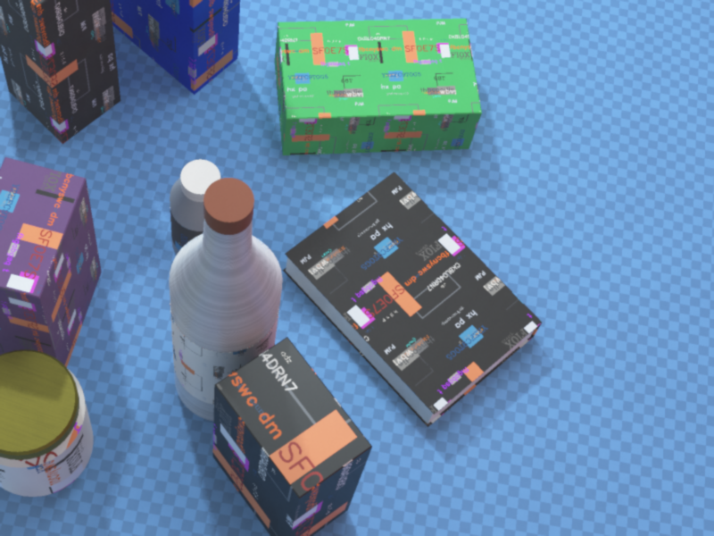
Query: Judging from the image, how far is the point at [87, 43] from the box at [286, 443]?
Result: about 38.0cm
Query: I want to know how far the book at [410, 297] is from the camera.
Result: about 105.8cm
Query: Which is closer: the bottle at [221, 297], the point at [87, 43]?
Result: the bottle at [221, 297]
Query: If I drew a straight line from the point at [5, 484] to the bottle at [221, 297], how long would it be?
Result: about 25.5cm
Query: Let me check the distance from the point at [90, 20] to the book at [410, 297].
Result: about 33.3cm
